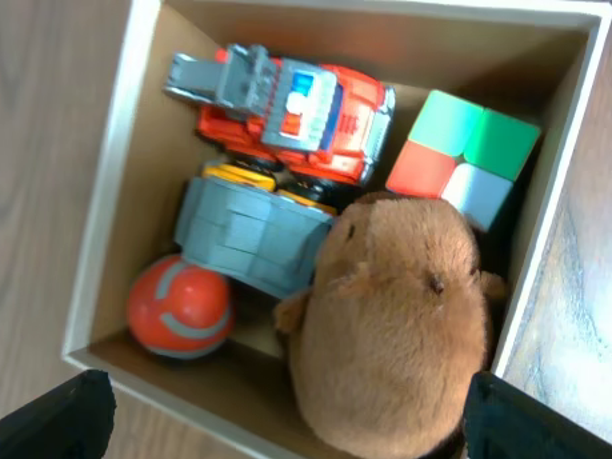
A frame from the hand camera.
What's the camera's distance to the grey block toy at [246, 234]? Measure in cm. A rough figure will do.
Roughly 21 centimetres from the viewpoint.
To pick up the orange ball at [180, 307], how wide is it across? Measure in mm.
It's about 57 millimetres across.
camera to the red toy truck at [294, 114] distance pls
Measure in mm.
Around 200 millimetres.
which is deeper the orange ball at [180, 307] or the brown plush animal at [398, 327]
Looks like the orange ball.
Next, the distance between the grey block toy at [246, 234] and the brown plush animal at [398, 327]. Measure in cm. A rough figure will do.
I'd say 9 centimetres.
